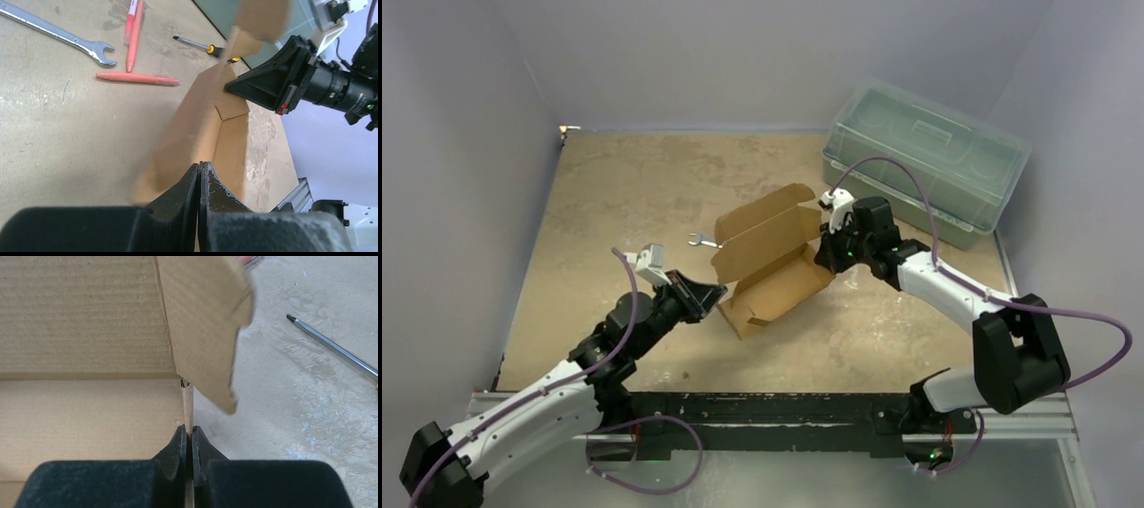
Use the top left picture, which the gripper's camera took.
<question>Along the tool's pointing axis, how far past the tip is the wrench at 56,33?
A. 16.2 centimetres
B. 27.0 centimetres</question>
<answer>A. 16.2 centimetres</answer>
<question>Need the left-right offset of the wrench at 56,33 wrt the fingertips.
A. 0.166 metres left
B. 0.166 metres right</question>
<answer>A. 0.166 metres left</answer>
